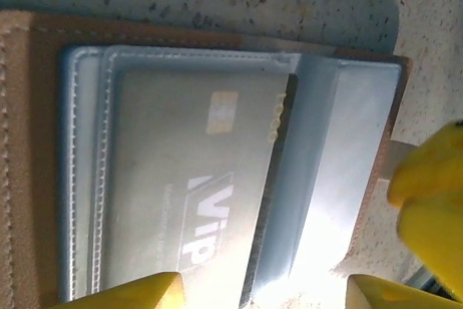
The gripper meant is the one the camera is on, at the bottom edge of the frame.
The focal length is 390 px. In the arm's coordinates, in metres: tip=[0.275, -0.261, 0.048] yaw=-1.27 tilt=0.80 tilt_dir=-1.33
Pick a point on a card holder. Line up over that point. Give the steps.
Card holder: at (28, 162)
Where the gripper would land: (192, 237)
Offset right in the image: about -0.031 m
Offset up in the image: about 0.037 m
Image right, in the arm's axes = (cos(yaw), sin(yaw)) = (cos(-1.27), sin(-1.27)) = (0.296, -0.955)
Image up, in the arm's axes = (-sin(yaw), cos(yaw)) = (0.955, 0.296)
Move = offset right * image right + offset up * image up = -0.031 * (0.296, -0.955) + 0.037 * (0.955, 0.296) = (0.026, 0.041) m
New position = tip + move = (0.275, -0.261) + (0.026, 0.041) = (0.301, -0.220) m
Length of the move = sqrt(0.026^2 + 0.041^2) = 0.049 m
Lined up already (within 0.02 m)? 0.049 >= 0.02, so no
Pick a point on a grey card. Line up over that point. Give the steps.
Grey card: at (188, 172)
Where the gripper would land: (192, 237)
Offset right in the image: about 0.001 m
Offset up in the image: about 0.022 m
Image right, in the arm's axes = (cos(yaw), sin(yaw)) = (cos(-1.27), sin(-1.27)) = (0.296, -0.955)
Image up, in the arm's axes = (-sin(yaw), cos(yaw)) = (0.955, 0.296)
Move = offset right * image right + offset up * image up = 0.001 * (0.296, -0.955) + 0.022 * (0.955, 0.296) = (0.021, 0.006) m
New position = tip + move = (0.275, -0.261) + (0.021, 0.006) = (0.296, -0.255) m
Length of the move = sqrt(0.021^2 + 0.006^2) = 0.022 m
Lined up already (within 0.02 m)? 0.022 >= 0.02, so no
